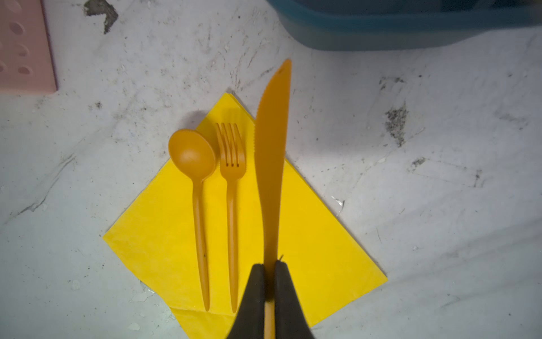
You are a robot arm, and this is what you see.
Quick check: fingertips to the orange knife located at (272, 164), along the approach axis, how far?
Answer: 11 millimeters.
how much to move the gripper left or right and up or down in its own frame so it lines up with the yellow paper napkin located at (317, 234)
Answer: 46 millimeters right, 39 millimeters down.
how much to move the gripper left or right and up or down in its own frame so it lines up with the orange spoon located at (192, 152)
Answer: 59 millimeters left, 26 millimeters up.
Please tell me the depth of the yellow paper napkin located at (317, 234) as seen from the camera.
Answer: 167 millimeters.
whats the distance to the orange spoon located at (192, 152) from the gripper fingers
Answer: 103 millimeters.
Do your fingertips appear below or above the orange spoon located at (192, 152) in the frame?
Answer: Below.
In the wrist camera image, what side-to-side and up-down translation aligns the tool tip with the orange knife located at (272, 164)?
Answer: 4 millimeters right, 51 millimeters up.
